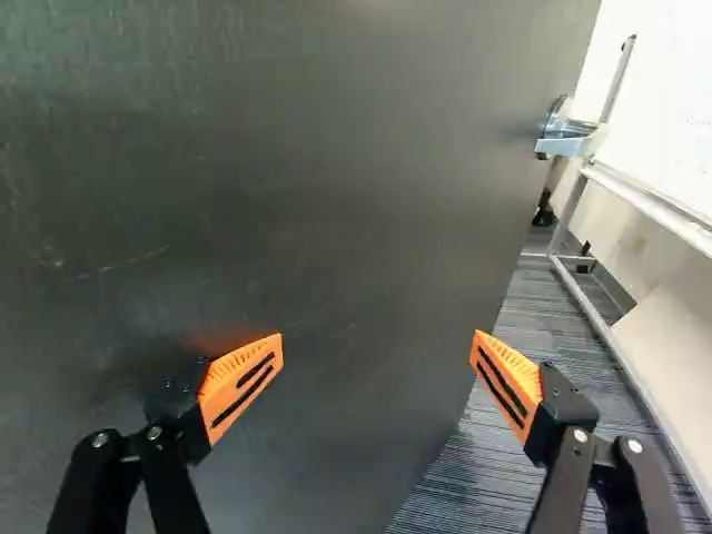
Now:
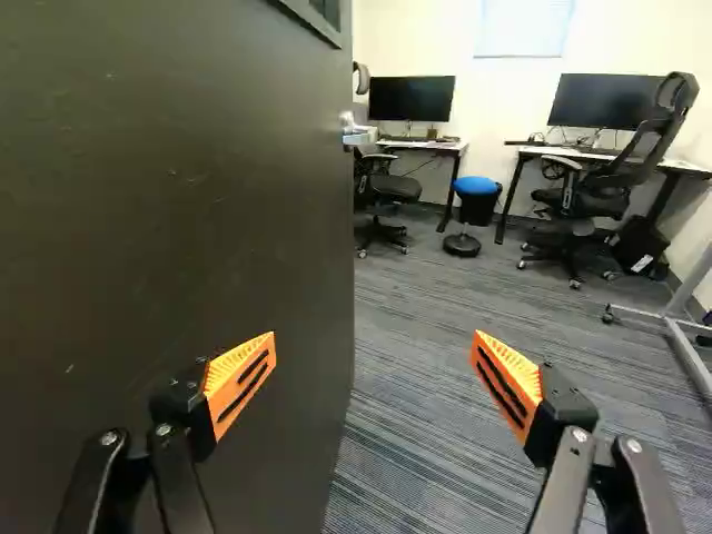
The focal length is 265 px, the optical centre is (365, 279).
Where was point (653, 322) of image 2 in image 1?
[541, 260]
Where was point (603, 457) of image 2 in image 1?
on the gripper
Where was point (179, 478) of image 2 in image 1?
on the gripper
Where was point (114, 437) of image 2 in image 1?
on the gripper
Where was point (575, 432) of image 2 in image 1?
on the gripper
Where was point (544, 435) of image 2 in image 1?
on the gripper
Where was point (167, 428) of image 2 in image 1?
on the gripper
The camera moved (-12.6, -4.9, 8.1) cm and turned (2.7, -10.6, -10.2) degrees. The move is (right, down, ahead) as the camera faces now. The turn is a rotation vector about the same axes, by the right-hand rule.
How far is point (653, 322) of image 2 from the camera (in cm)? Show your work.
Same point in image 1: (541, 260)
Lens distortion: too large to triangulate
Estimated depth: about 150.1 cm
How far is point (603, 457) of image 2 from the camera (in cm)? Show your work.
Same point in image 1: it moves with the camera, so can't triangulate
Estimated depth: about 10.0 cm
